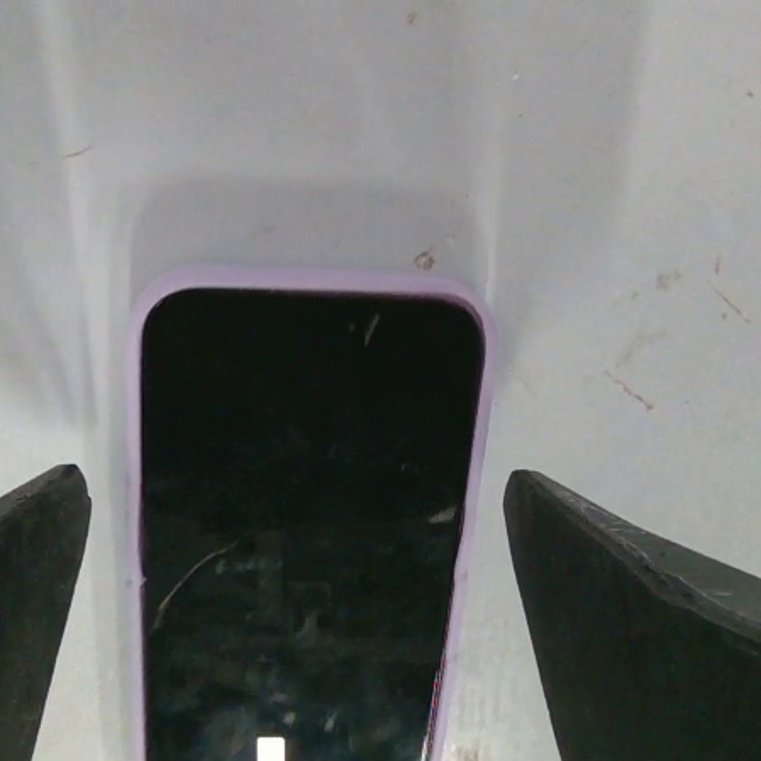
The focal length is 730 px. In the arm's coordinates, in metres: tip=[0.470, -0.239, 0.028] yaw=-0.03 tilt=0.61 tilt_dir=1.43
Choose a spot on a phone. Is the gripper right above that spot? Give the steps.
Phone: at (309, 377)
Spot straight below the gripper: (287, 476)
Error right in the image ≈ 0.004 m
Error up in the image ≈ 0.022 m
Image right, in the arm's axes = (cos(yaw), sin(yaw)) = (cos(-0.03), sin(-0.03)) = (1.000, -0.030)
Image up, in the arm's axes = (-sin(yaw), cos(yaw)) = (0.030, 1.000)
Move = error right × image right + error up × image up = 0.004 × (1.000, -0.030) + 0.022 × (0.030, 1.000) = (0.005, 0.022) m
New position = tip + move = (0.470, -0.239) + (0.005, 0.022) = (0.475, -0.217) m
Distance to move = √(0.005² + 0.022²) = 0.023 m
Lined up (within 0.02 m)? 0.023 ≥ 0.02, so no
